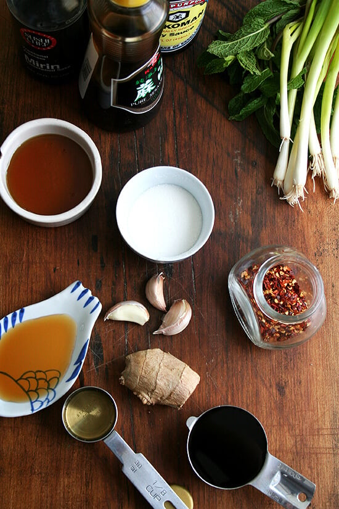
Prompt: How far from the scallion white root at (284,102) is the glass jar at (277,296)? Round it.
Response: ~6in

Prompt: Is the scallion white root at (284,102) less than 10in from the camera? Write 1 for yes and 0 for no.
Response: 0

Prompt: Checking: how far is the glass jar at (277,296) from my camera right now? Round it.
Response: ~24in

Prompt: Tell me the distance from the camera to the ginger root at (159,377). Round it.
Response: ~24in

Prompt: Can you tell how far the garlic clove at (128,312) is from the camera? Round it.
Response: ~24in

